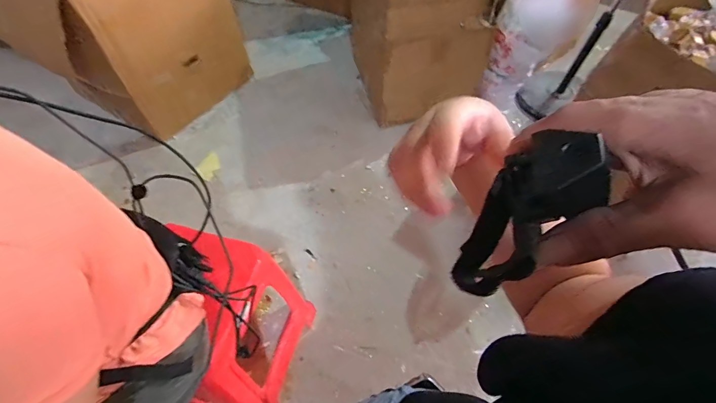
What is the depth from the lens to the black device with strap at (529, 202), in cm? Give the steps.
Opposite edges: (451, 277), (602, 139)
Actual size parallel to the image plane ≈ 11.0 cm
Size in the image = √((602 − 451)² + (277 − 139)²) = 205 px
Focal length ≈ 370 px
Depth = focal length × actual size / size in the image = 370 × 11.0 / 205 = 19.9 cm
